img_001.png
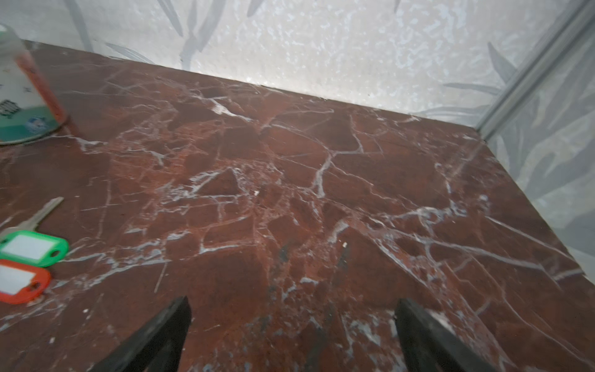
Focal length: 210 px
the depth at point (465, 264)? 7.9 inches
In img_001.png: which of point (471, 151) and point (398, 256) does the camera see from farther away point (471, 151)
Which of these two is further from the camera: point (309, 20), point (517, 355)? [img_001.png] point (309, 20)
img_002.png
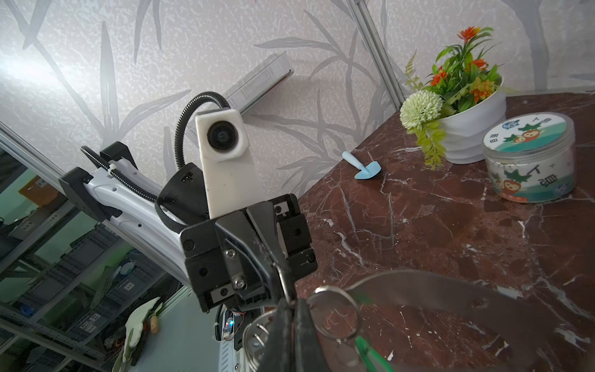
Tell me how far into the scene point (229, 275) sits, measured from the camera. 6.1 inches
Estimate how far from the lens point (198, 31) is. 24.2 inches
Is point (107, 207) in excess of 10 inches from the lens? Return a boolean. true
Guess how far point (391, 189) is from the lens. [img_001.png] 10.0 inches
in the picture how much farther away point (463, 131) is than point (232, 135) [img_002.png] 7.9 inches
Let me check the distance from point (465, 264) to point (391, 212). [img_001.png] 3.1 inches
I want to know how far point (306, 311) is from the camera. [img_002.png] 3.2 inches
